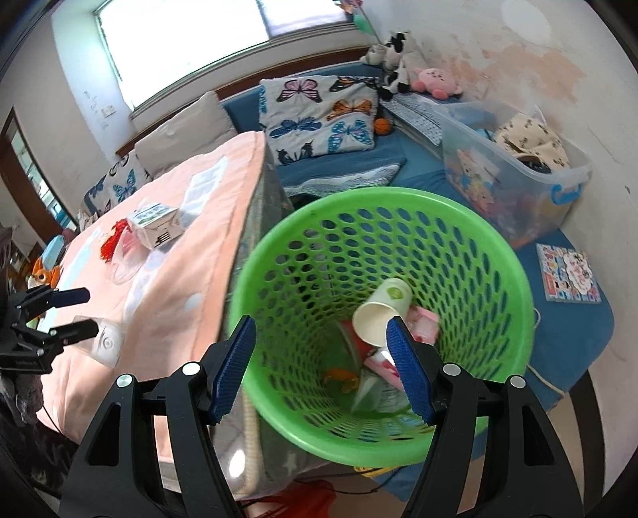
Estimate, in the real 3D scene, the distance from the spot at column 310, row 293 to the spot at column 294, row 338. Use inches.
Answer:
Somewhere around 2.5 inches.
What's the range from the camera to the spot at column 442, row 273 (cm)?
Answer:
Around 28.7 centimeters.
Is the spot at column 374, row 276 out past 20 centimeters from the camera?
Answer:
Yep
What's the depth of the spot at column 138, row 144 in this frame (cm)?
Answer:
Somewhere near 100.3 centimeters.
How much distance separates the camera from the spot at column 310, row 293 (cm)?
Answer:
It's roughly 31.9 centimeters from the lens.
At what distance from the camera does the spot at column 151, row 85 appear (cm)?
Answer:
I'd estimate 132.8 centimeters.
